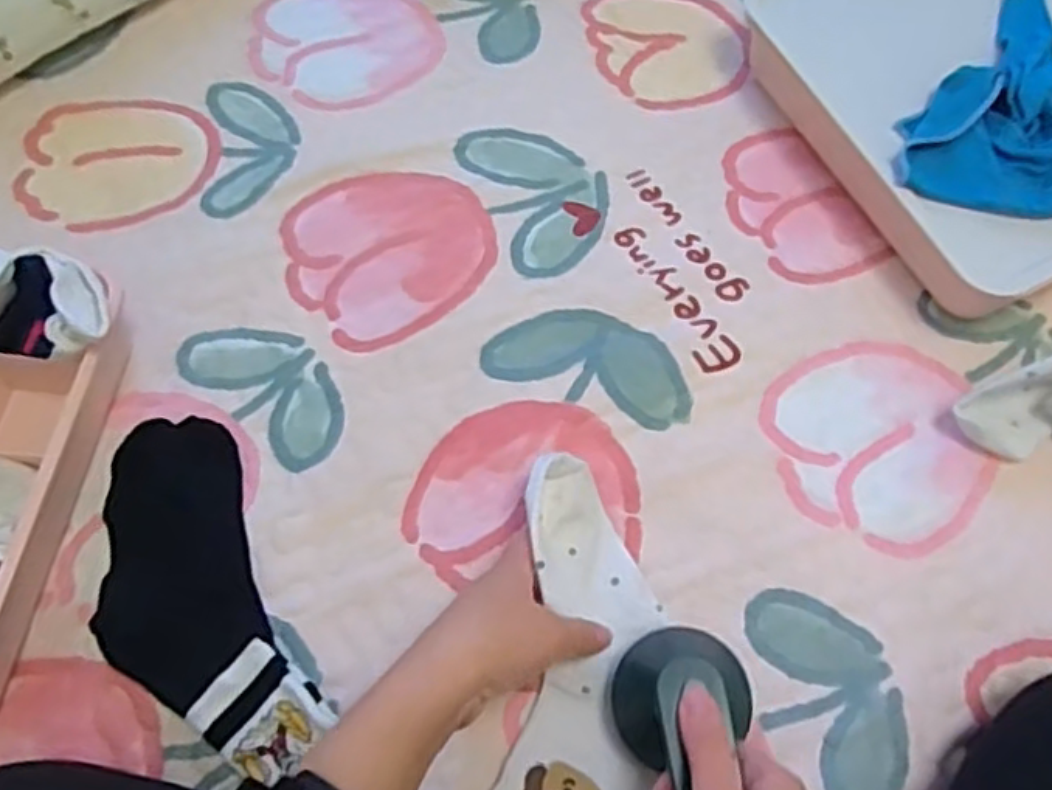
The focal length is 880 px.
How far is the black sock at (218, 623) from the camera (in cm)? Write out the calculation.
Edge pixels: (139, 424), (272, 783)
True size ≈ 21.8 cm
Size in the image = √((272 - 139)² + (783 - 424)²) = 383 px
Distance = focal length · true size / size in the image = 880 · 21.8 / 383 = 50.1 cm
